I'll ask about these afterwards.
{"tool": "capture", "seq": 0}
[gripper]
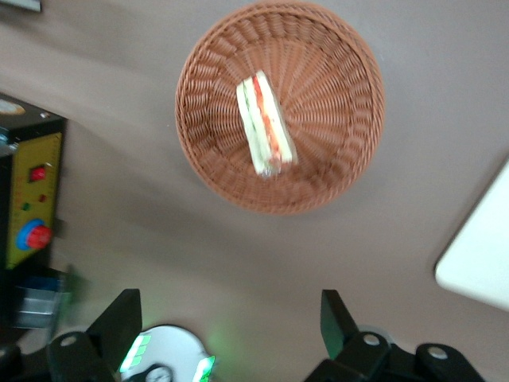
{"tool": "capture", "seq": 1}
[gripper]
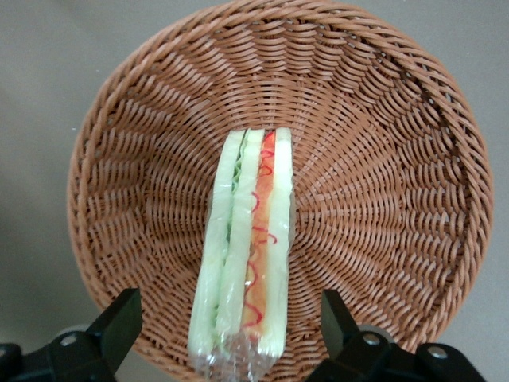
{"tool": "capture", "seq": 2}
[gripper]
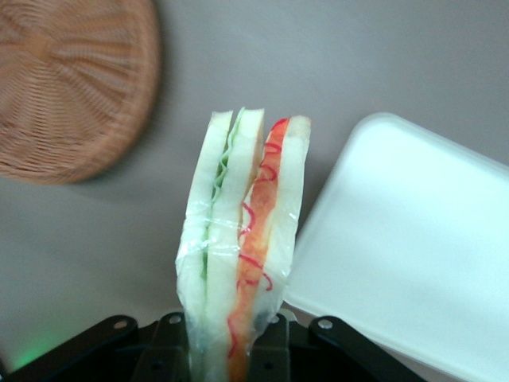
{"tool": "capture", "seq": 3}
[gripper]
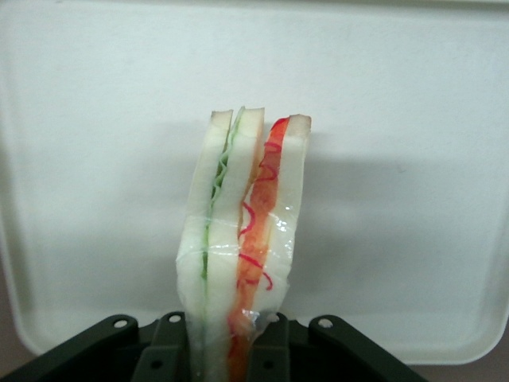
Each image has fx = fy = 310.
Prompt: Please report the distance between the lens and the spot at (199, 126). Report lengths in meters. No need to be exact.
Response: Approximately 0.21 metres.

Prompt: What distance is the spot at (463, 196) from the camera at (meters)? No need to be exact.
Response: Approximately 0.22 metres.

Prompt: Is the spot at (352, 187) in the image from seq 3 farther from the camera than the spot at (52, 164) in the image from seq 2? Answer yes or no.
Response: No.

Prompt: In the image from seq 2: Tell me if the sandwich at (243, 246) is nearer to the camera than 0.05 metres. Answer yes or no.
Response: No.

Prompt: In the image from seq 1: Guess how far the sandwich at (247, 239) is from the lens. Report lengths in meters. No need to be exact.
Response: Approximately 0.18 metres.

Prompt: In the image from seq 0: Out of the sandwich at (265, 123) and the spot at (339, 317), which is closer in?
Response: The spot at (339, 317).

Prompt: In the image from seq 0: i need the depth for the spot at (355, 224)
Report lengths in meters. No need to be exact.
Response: Approximately 0.54 metres.

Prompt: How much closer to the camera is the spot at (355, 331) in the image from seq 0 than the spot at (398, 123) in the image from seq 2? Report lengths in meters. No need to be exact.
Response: 0.22 metres.

